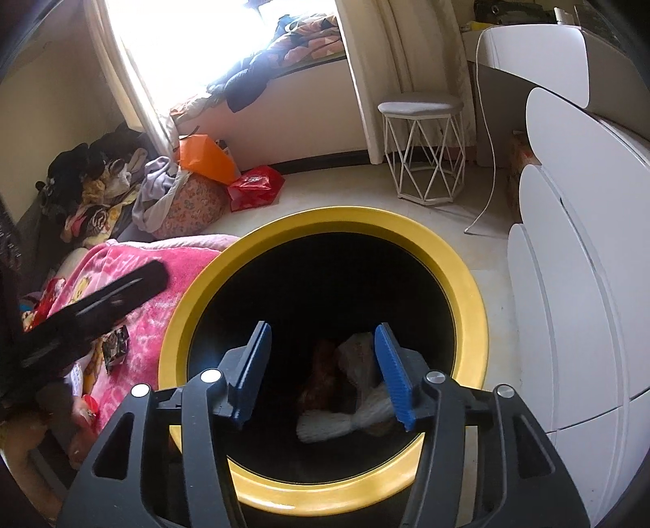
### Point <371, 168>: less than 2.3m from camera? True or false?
true

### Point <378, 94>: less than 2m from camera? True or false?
true

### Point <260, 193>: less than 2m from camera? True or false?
true

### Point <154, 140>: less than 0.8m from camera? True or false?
false

